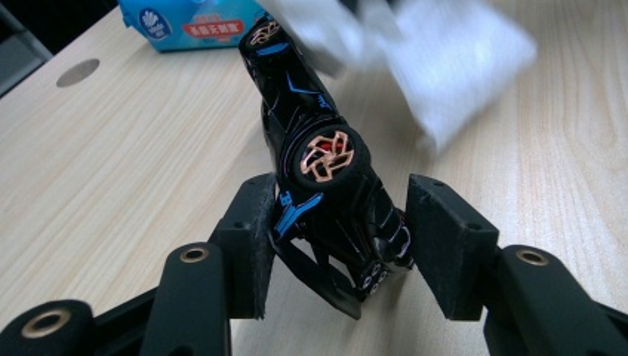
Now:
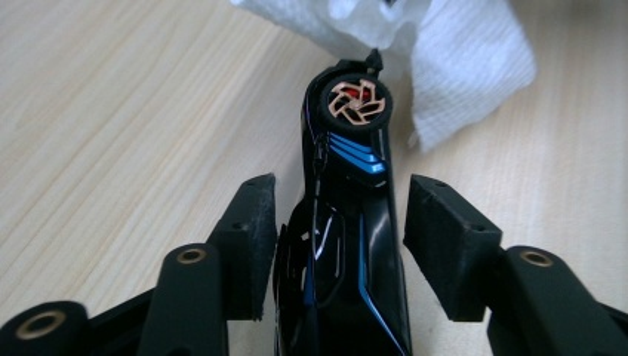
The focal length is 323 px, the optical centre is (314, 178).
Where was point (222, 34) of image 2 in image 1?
[175, 113]
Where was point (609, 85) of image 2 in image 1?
[503, 103]
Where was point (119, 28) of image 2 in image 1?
[98, 122]
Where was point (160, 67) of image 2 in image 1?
[123, 147]
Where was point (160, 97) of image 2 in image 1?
[119, 171]
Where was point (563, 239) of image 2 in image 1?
hidden
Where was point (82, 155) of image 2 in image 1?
[49, 228]
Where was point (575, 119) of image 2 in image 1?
[472, 137]
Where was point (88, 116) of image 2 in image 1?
[61, 195]
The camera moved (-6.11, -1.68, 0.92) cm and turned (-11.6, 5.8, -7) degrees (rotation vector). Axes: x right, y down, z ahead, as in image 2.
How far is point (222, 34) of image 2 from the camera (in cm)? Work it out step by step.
Same point in image 1: (175, 113)
Lens distortion: small
Corrected for the turn = (175, 113) rotated by (11.6, -5.8, 7) degrees = (137, 14)
Shift in x = 137 - 222 = -85 px
Pixels from centre = 137 - 314 = -177 px
Depth = (focal length · move right - pixels from centre · move ahead) / shift = (323 · (-6.11) - (-177) · 0.92) / (-85) = (-1973.53 - (-162.84)) / (-85) = -1810.69 / (-85) = 21.3 cm
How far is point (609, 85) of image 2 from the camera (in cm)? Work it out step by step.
Same point in image 1: (503, 103)
Lens distortion: small
Corrected for the turn = (503, 103) rotated by (11.6, -5.8, 7) degrees = (483, 59)
Shift in x = 483 - 609 = -126 px
Pixels from centre = 483 - 314 = 169 px
Depth = (focal length · move right - pixels from centre · move ahead) / shift = (323 · (-6.11) - 169 · 0.92) / (-126) = (-1973.53 - 155.48) / (-126) = -2129.01 / (-126) = 16.9 cm
